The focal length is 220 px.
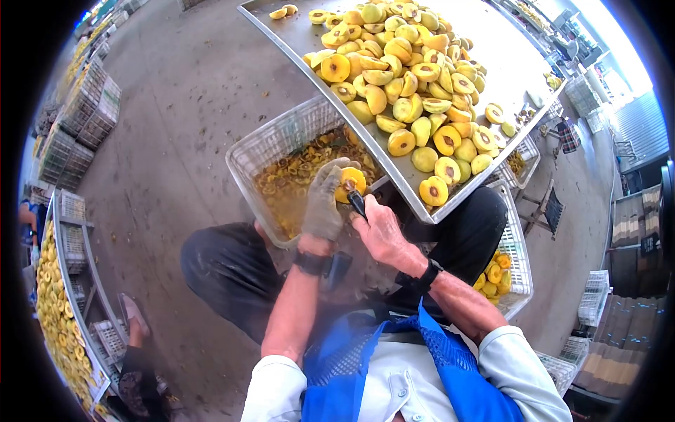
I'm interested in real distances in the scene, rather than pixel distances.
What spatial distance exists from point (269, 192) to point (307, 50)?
50.9 centimetres

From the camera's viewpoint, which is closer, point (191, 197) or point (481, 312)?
point (481, 312)

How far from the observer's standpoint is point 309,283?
35.8 cm

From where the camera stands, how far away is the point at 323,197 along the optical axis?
363 mm

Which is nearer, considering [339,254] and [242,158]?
[339,254]

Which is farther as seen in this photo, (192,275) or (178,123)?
(178,123)

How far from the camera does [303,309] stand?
343 mm

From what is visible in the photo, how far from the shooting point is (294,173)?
2.658ft

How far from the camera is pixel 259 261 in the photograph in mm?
419

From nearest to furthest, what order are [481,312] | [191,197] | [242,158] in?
[481,312]
[242,158]
[191,197]

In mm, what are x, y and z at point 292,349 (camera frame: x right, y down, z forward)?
(-94, 228, 311)

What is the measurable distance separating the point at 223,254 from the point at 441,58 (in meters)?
0.664

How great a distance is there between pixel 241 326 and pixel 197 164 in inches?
31.98

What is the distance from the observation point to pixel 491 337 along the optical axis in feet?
0.807

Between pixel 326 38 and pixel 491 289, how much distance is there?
109.7cm

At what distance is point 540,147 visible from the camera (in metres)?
1.081

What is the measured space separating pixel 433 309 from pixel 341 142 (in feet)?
2.365

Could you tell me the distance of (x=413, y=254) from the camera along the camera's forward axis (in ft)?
1.151

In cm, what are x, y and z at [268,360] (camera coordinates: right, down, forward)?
(-12.9, 23.6, 28.0)

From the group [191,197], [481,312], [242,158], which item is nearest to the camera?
[481,312]

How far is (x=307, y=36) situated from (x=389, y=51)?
317 mm

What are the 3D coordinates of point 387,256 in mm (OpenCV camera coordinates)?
(67, 65, 349)

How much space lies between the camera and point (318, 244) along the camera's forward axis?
0.365m
